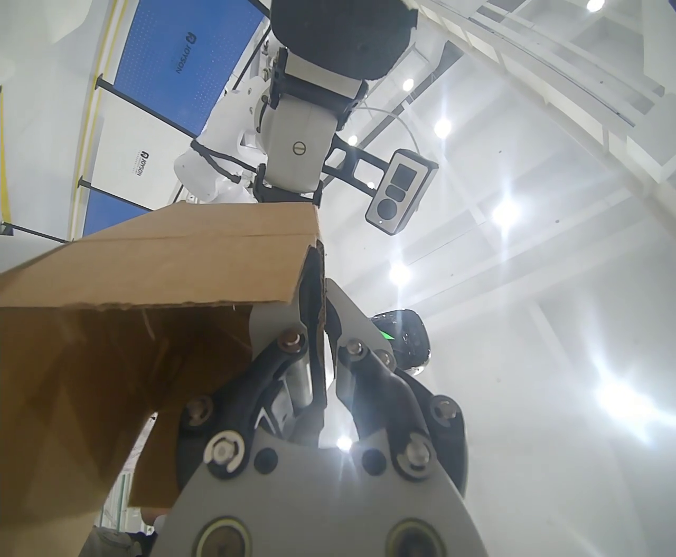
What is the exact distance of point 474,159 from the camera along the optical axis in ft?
13.186

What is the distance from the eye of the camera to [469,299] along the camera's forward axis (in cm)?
403.7

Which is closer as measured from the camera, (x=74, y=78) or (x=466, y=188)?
(x=74, y=78)

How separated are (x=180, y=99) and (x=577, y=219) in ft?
16.964

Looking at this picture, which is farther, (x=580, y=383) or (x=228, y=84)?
(x=580, y=383)

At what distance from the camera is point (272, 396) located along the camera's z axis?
0.262 feet

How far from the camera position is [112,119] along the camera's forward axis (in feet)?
8.211

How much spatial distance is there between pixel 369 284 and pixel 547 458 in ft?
11.642

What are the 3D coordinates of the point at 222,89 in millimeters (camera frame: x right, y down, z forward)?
(-1015, -1947, 2446)

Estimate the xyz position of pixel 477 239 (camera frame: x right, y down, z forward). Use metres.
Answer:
(2.471, -0.692, 3.977)

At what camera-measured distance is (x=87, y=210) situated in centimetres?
321.3

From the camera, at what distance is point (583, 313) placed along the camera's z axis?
125.88 inches

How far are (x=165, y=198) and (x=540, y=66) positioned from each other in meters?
5.434

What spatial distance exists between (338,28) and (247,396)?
0.479ft

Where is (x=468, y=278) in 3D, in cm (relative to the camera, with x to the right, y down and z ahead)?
(233.6, -6.8, 402.2)

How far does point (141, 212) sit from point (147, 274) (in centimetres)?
425.0

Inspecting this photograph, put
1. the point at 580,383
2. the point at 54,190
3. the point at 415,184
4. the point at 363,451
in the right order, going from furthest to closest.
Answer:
the point at 580,383, the point at 54,190, the point at 415,184, the point at 363,451

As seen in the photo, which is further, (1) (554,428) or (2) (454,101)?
(2) (454,101)

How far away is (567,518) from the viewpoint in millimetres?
2376

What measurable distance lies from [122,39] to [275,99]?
10.734 ft

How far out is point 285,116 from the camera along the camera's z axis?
149 mm

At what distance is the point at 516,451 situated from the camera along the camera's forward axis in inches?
127.32

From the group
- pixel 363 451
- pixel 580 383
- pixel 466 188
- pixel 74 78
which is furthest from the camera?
pixel 466 188
